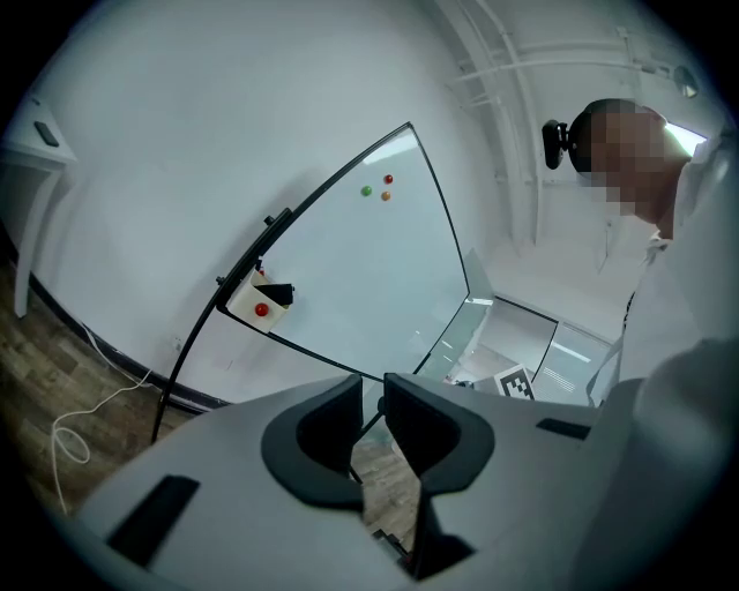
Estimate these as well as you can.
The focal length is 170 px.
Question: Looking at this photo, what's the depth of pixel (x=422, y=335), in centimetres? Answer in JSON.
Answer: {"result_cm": 101.9}

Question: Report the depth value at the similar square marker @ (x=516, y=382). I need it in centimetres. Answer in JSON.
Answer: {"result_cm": 16.0}

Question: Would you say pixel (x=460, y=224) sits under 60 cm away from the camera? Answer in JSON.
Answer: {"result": false}

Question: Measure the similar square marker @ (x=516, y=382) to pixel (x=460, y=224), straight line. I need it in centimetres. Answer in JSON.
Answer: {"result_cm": 168.1}

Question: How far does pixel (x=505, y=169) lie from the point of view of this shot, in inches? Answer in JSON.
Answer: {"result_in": 60.0}

